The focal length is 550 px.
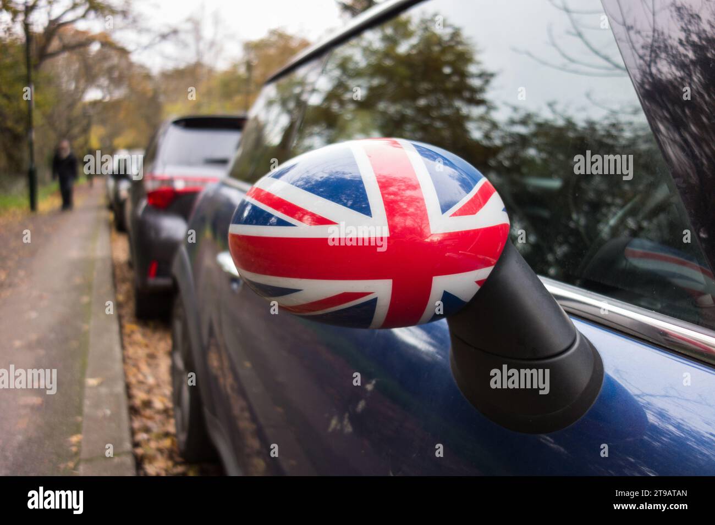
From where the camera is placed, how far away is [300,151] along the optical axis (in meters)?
2.34

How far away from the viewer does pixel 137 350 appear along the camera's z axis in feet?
15.3

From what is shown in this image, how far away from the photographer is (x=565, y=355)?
89 cm

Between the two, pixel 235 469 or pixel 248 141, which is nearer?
pixel 235 469

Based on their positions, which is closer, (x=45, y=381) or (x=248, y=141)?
(x=248, y=141)

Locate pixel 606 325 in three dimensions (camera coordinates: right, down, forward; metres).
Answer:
(0.47, 0.12, 1.03)

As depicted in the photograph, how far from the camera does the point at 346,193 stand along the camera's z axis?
2.49ft

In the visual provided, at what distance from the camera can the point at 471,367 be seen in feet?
3.12

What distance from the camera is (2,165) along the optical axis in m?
15.8

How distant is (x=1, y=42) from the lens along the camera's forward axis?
490cm

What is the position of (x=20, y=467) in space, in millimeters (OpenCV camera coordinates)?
(-1643, 998, 2672)

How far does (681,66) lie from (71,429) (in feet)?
11.0

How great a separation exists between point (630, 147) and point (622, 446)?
2.81 feet

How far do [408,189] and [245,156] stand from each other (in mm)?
2306

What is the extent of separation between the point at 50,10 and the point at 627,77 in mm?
7974

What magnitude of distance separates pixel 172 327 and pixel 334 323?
257 centimetres

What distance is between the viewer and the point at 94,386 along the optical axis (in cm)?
371

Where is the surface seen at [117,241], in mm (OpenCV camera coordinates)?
(-4505, -387, 10297)

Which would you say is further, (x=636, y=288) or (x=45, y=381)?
(x=45, y=381)

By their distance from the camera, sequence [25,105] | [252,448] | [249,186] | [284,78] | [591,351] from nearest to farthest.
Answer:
[591,351] → [252,448] → [249,186] → [284,78] → [25,105]

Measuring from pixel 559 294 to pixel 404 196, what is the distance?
1.85 feet

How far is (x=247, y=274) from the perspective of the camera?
0.84 meters

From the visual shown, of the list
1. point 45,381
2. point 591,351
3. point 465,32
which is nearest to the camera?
point 591,351
